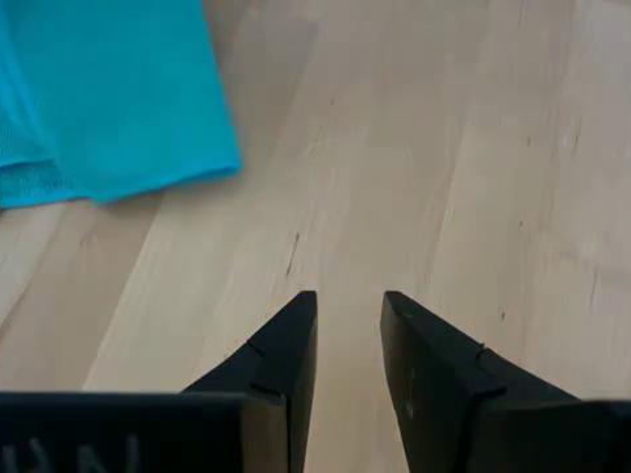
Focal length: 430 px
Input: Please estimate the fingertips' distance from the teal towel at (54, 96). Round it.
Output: 0.21 metres
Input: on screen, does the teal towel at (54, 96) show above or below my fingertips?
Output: above
